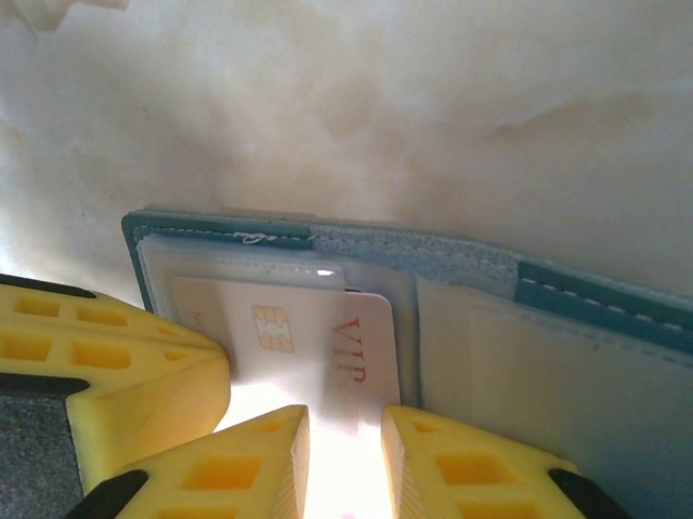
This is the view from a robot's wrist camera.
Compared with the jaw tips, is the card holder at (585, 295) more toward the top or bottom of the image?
Top
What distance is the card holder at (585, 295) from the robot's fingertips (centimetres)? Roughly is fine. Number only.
5
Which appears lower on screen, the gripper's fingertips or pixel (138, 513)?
Pixel (138, 513)
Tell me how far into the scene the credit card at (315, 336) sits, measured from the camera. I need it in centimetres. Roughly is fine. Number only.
9
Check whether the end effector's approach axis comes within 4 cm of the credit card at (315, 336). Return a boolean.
True
